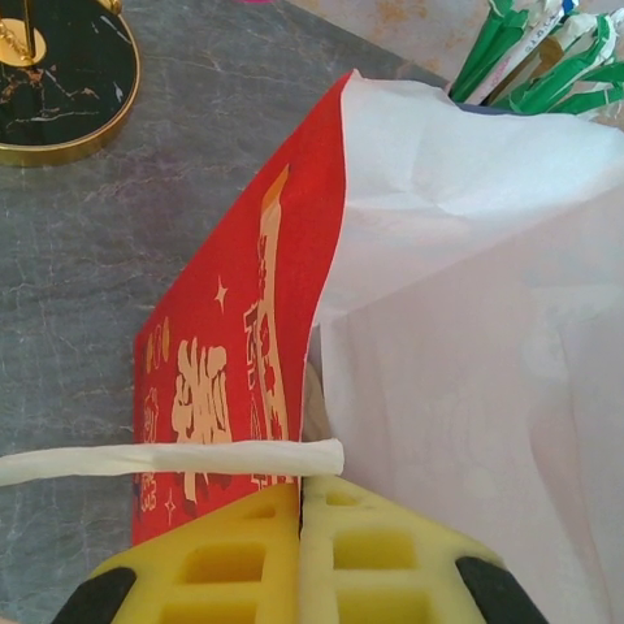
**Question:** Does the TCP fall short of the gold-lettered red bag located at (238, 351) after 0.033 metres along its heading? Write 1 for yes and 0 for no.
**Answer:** 1

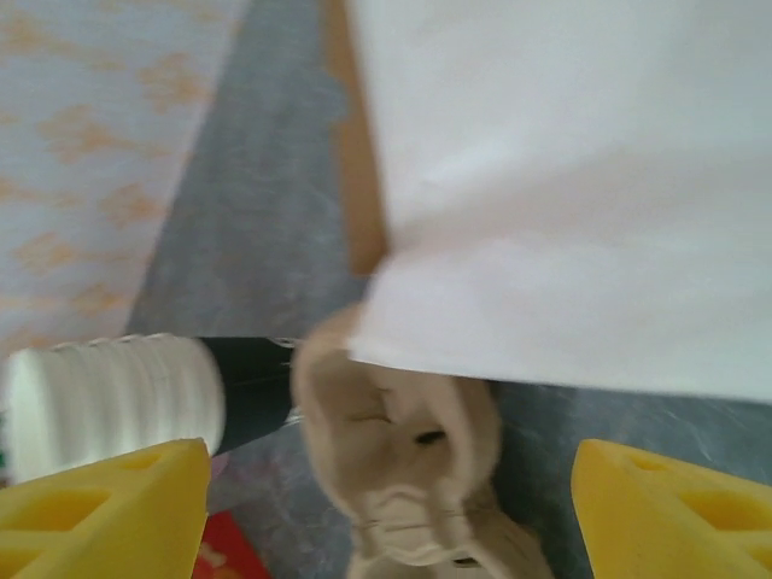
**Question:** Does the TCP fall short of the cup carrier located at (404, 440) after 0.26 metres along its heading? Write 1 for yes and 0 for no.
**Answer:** 0

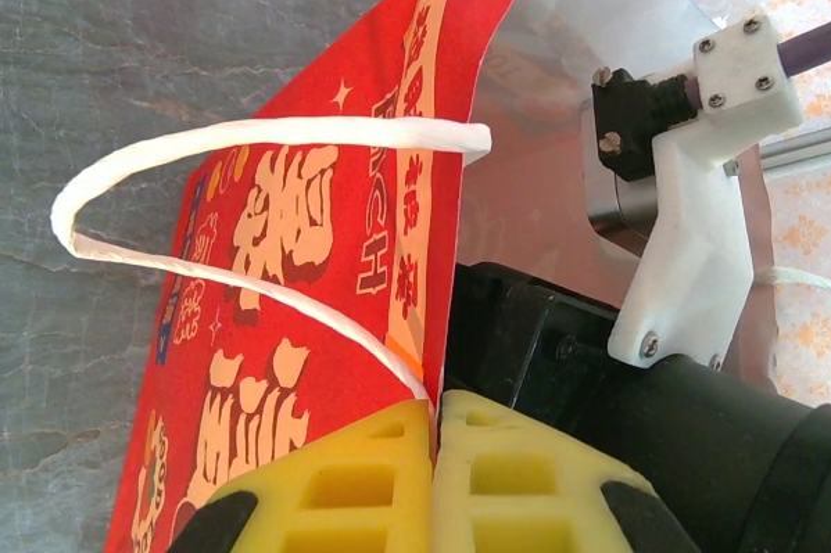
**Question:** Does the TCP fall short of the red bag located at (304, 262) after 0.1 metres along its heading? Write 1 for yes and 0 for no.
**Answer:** 0

